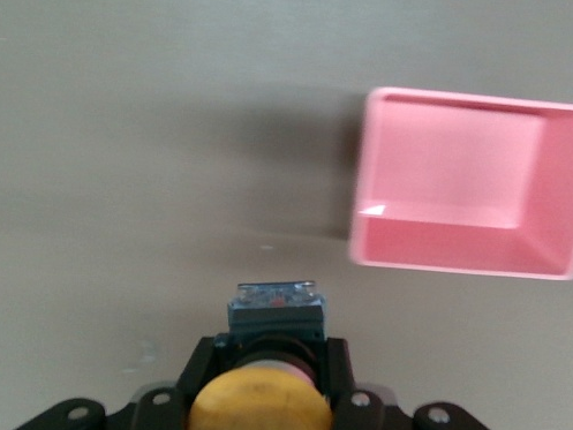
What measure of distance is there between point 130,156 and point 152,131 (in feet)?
0.08

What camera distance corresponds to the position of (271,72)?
310 mm

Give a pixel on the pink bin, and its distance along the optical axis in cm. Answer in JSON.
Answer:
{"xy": [452, 255], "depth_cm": 29.5}

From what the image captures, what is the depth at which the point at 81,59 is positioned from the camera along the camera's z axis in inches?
12.26

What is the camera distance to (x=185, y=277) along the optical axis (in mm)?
361

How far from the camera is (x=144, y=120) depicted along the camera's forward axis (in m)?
0.32

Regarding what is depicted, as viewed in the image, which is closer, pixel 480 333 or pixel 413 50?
pixel 413 50

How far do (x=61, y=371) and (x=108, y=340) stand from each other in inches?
2.14

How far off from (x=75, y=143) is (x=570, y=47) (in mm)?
359

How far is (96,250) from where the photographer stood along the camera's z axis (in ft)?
1.17

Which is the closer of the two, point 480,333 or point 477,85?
point 477,85

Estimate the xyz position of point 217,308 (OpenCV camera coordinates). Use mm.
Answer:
(-56, 76, 369)

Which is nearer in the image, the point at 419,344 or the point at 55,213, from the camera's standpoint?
the point at 55,213

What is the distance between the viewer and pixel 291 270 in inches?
14.02

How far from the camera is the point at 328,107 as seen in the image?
0.32 meters

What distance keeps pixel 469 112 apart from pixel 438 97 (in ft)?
0.21

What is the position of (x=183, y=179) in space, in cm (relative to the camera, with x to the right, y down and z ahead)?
(-7.6, -2.7, 33.6)

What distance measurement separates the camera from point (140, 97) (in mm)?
318

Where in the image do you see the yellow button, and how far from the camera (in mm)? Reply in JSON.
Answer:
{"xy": [261, 421], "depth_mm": 112}
